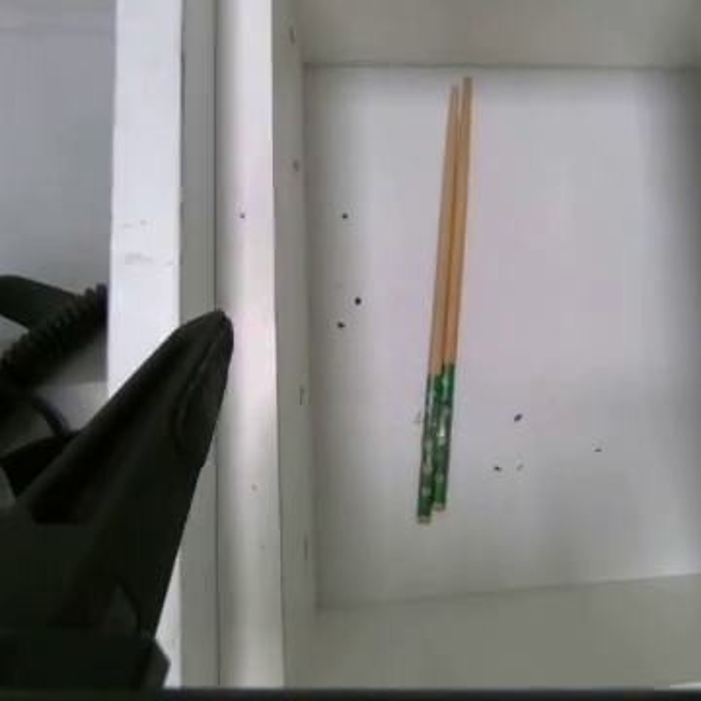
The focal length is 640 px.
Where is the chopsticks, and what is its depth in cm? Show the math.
Location: (446, 293)
Endpoints: (430, 521), (463, 78)
Span in pixels = √((463 - 430)² + (521 - 78)²) = 444 px
Real span ≈ 24.4 cm
Distance from the camera = focal length · real span / span in pixels = 640 · 24.4 / 444 = 35.2 cm
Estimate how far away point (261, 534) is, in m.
0.18
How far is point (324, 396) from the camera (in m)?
0.34
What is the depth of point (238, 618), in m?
0.17
